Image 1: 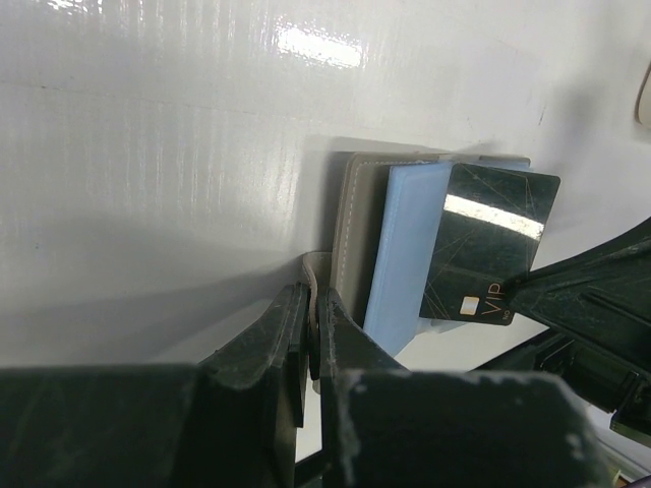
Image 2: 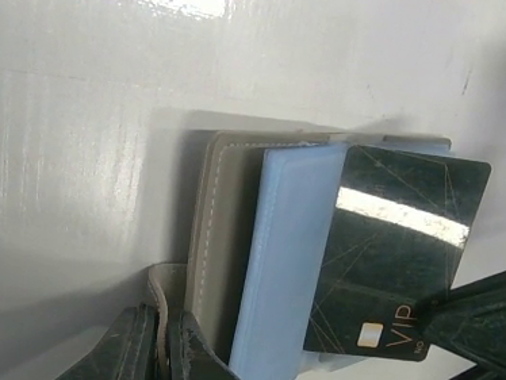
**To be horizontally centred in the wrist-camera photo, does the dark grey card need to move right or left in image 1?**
left

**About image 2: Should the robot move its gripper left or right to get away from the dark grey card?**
left

